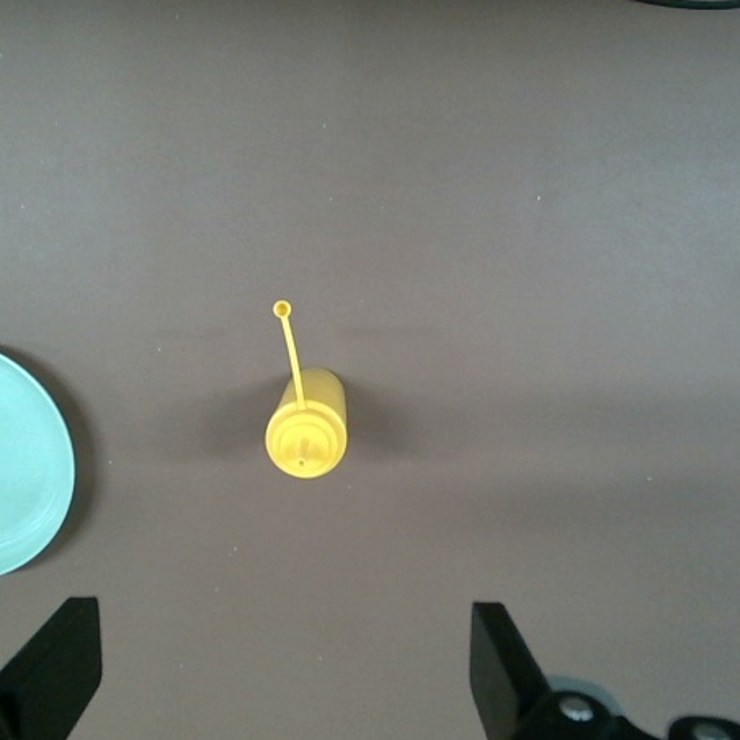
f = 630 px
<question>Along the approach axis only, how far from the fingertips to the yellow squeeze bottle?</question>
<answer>19.7 centimetres</answer>
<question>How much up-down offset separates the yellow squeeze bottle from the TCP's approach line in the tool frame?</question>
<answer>up 1.6 centimetres</answer>
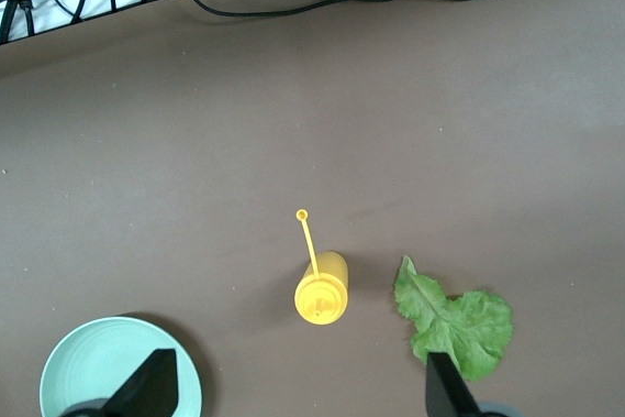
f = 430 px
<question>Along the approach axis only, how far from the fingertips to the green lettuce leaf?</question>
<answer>32.6 centimetres</answer>
